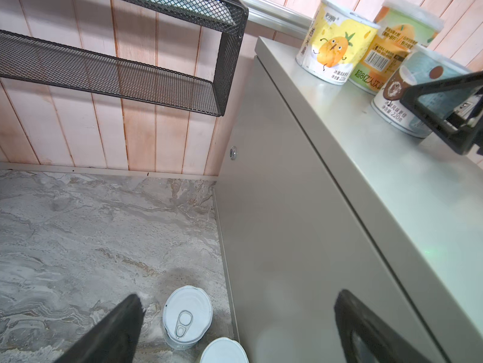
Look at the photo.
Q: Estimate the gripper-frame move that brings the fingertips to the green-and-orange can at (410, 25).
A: Right by 20.3 centimeters / up by 13.9 centimeters / forward by 22.5 centimeters.
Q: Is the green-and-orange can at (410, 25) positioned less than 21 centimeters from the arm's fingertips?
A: No.
